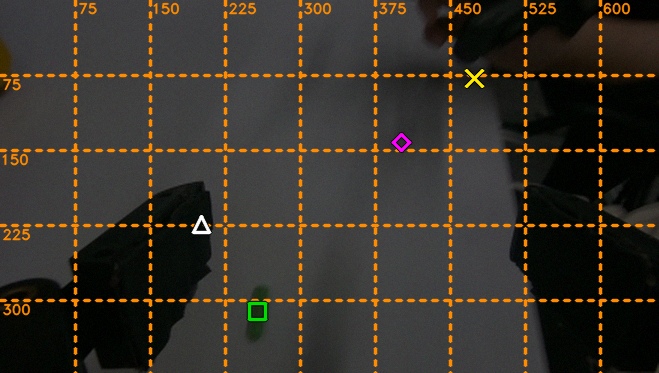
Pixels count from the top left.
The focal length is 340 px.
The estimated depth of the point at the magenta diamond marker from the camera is 25.9 cm.
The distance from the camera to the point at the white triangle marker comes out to 8.9 cm.
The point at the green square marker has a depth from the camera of 16.7 cm.
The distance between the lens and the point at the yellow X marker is 33.1 cm.
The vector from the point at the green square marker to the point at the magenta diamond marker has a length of 16.1 cm.
